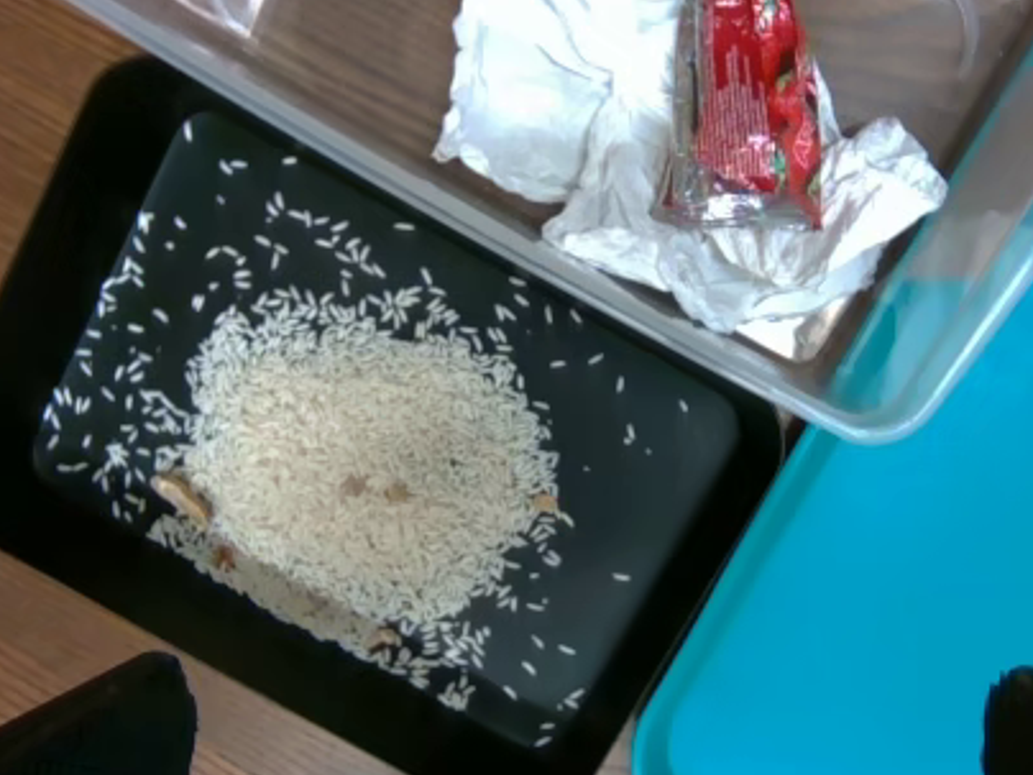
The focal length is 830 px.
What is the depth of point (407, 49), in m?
0.31
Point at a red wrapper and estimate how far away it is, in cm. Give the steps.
Pixel: (740, 177)
Opposite edges: (675, 83), (813, 88)
Apparent span = √((813 − 675)² + (88 − 83)²) = 138 px
Actual span ≈ 4.4 cm
Depth = focal length × actual span ÷ apparent span = 830 × 4.4 ÷ 138 = 26.5 cm
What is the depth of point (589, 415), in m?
0.32
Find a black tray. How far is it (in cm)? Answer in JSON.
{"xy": [484, 766], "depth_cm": 33.2}
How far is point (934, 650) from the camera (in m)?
0.33
